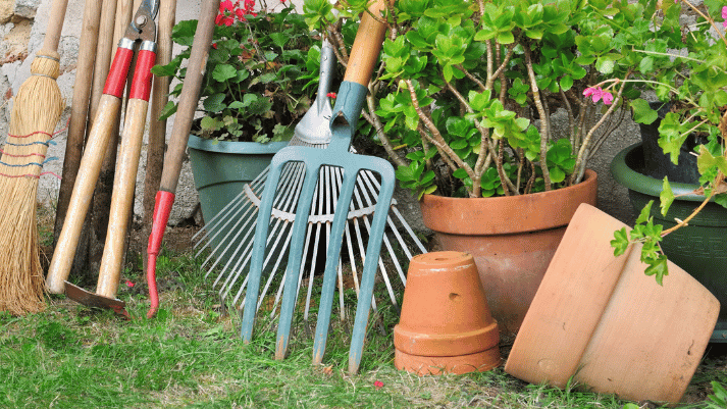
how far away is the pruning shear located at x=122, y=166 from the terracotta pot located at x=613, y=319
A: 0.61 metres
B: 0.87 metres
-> B
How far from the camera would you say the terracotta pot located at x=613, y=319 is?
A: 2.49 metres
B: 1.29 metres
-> B
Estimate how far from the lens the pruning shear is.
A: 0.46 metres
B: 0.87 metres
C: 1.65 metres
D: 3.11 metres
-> C
